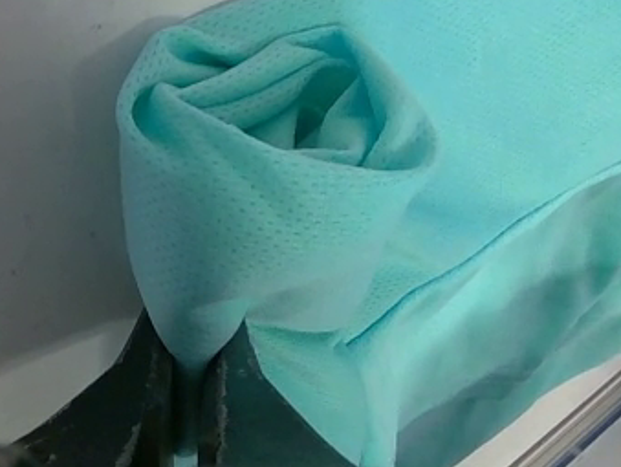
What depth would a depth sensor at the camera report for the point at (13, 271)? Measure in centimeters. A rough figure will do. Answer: 12
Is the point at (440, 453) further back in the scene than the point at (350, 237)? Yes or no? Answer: yes
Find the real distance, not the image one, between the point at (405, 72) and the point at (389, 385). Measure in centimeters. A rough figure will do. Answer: 9
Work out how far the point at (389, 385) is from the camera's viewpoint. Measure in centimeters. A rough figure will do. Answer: 20
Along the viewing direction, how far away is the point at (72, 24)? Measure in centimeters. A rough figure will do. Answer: 10
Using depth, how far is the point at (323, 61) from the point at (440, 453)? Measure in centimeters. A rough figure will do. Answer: 19
